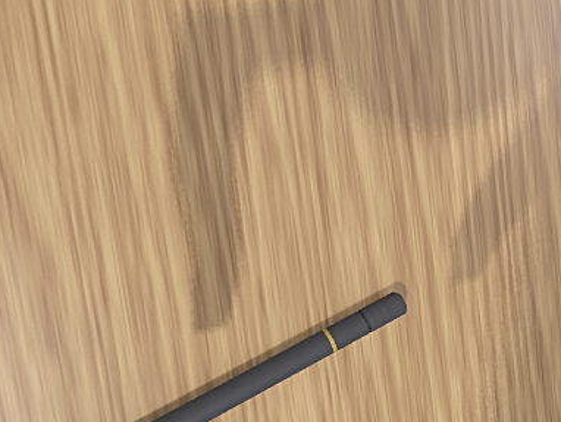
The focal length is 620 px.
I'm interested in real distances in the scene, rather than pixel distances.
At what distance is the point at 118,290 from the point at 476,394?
0.121m

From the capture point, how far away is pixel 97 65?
0.545ft

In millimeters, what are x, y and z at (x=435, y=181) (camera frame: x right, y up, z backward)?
(48, 9, -196)

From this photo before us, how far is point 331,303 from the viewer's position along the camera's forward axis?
19.0cm

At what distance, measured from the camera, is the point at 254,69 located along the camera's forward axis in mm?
178

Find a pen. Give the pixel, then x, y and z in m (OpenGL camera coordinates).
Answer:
[185,418], at (-0.027, -0.058, -0.173)

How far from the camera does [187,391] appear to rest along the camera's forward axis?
0.180 m

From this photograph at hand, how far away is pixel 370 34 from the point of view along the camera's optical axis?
0.186 m

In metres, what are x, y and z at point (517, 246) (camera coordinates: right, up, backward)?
(0.078, -0.012, -0.206)

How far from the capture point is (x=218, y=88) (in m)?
0.175

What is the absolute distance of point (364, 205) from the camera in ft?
0.624

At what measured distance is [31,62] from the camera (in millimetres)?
161
